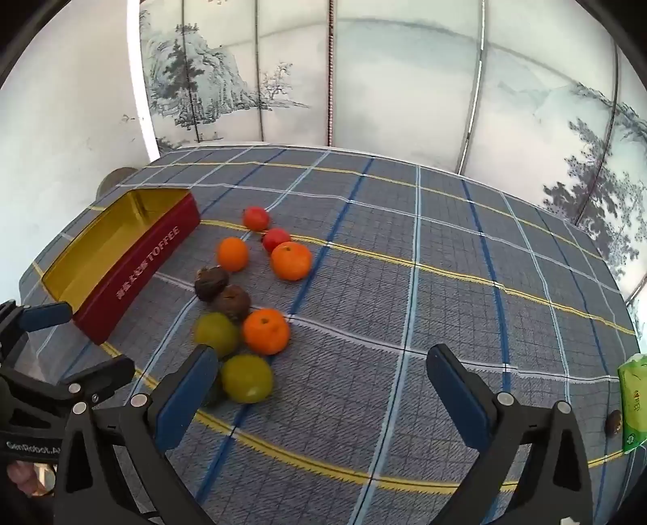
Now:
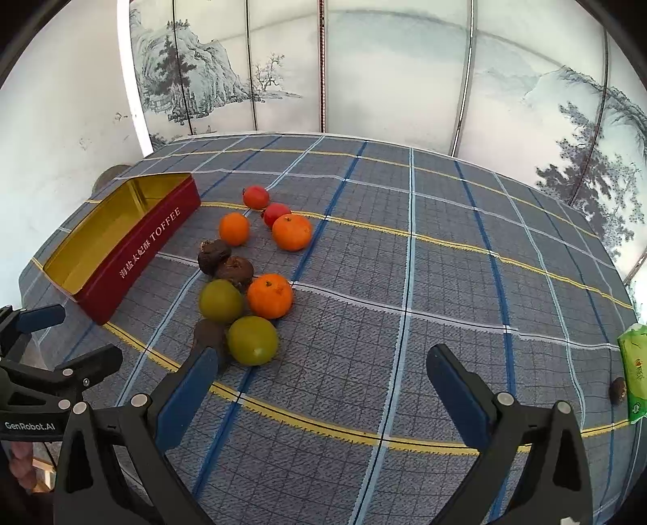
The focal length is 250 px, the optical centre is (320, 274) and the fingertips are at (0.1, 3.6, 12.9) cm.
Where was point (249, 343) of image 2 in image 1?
[243, 380]
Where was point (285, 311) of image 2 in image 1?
[281, 347]
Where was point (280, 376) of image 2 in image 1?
[274, 414]
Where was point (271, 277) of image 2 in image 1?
[267, 313]
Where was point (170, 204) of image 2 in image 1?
[169, 222]
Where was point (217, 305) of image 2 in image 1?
[212, 339]
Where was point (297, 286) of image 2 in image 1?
[294, 320]
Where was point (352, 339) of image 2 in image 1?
[347, 378]
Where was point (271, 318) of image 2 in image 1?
[267, 354]
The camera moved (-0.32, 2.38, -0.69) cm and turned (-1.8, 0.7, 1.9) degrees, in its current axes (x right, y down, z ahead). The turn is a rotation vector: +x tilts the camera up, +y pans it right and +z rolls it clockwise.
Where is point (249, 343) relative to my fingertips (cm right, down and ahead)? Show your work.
In image 1: (243, 380)
Lens distortion: too large to triangulate
Depth by eye ≈ 15.9 cm
Right of the camera ≈ -4.8 cm
Down from the camera ≈ 4.6 cm
Offset = (right, down, depth) - fingertips = (-4.8, 4.6, 15.9) - (0.1, 3.6, 12.9) = (-4.9, 1.0, 3.0) cm
Is that point where the fingertips would close? no
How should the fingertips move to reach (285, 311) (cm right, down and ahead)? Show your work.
In image 1: (281, 347)
Lens distortion: too large to triangulate
Depth by eye ≈ 19.7 cm
Right of the camera = (x - centre x) · depth / focal length = (285 - 320) · 19.7 / 250 = -2.8 cm
Down from the camera = (y - centre y) · depth / focal length = (311 - 274) · 19.7 / 250 = 2.9 cm
Offset = (right, down, depth) - fingertips = (-2.8, 2.9, 19.7) - (0.1, 3.6, 12.9) = (-2.9, -0.7, 6.8) cm
Is that point where the fingertips would close? no
